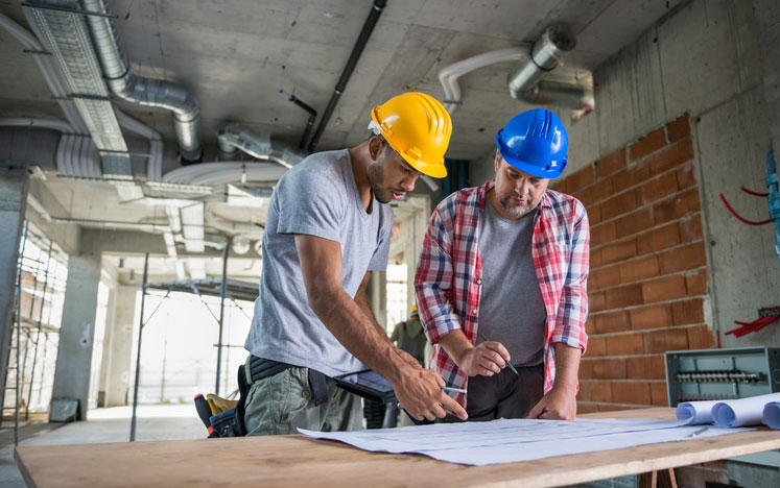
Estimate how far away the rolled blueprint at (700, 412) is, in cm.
124.8
